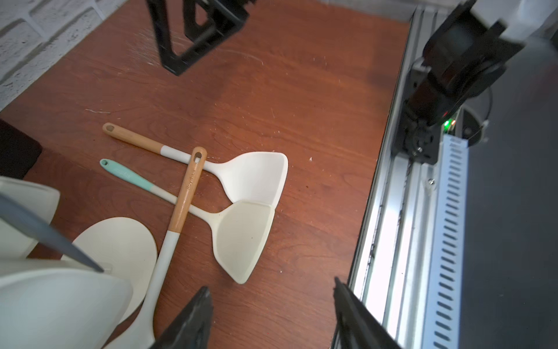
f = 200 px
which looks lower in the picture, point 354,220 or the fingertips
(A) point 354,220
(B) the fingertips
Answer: B
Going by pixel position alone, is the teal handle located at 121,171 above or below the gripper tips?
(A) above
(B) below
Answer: A
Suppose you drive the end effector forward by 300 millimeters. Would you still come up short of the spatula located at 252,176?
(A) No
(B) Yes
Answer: A
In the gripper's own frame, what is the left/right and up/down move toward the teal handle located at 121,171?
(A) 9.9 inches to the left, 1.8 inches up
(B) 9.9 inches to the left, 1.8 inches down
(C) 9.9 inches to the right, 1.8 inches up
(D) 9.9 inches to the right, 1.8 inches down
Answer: B
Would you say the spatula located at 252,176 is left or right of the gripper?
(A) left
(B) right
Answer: A
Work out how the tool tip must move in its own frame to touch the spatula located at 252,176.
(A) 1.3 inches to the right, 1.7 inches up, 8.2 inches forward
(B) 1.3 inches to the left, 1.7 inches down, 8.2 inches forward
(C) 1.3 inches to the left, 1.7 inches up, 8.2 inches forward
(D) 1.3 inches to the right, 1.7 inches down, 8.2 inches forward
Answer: B
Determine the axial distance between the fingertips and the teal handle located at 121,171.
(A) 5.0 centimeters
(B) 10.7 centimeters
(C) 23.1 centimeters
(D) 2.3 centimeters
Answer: C
